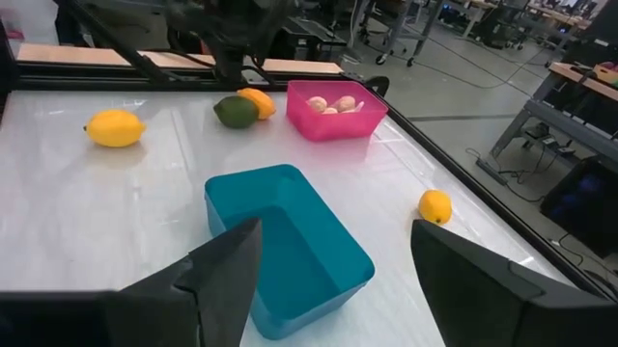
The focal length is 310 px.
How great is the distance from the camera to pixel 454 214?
54.7 cm

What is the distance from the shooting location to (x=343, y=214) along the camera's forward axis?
475mm

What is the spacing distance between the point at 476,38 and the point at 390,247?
6018 millimetres

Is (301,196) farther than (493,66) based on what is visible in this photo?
No

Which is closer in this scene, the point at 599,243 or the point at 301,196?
the point at 301,196

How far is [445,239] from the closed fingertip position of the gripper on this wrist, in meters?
0.04

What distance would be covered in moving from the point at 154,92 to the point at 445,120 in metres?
2.86

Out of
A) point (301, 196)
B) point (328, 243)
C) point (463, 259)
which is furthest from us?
point (301, 196)

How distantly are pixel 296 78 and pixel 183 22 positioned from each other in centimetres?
46.1

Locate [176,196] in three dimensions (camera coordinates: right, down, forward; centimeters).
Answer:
(-18.1, 2.8, 41.8)

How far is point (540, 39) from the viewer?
187.57 inches

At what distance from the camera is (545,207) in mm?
2201

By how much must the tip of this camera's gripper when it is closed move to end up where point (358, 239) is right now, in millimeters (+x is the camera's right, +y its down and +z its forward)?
(57, 73, 336)

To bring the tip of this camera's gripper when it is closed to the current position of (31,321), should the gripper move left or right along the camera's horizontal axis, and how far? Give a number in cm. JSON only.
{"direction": "left", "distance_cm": 4.1}

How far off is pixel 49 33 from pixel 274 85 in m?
2.07

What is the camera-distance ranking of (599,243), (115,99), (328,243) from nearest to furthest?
1. (328,243)
2. (115,99)
3. (599,243)

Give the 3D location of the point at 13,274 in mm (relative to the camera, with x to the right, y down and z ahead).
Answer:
(-283, 94, 295)

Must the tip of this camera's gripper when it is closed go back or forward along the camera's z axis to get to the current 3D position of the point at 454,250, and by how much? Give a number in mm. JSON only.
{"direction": "back", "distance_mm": 28}

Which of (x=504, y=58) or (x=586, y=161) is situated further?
(x=504, y=58)

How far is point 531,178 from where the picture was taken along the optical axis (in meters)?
2.50

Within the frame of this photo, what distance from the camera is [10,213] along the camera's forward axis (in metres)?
0.34

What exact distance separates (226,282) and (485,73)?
5473mm

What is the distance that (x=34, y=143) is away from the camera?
16.74 inches

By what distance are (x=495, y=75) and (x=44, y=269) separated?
527.6 cm

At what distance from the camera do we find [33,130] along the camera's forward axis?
0.44 meters

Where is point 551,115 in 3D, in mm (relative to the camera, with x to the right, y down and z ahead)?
(1814, -455, 2331)

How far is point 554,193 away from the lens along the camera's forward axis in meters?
2.15
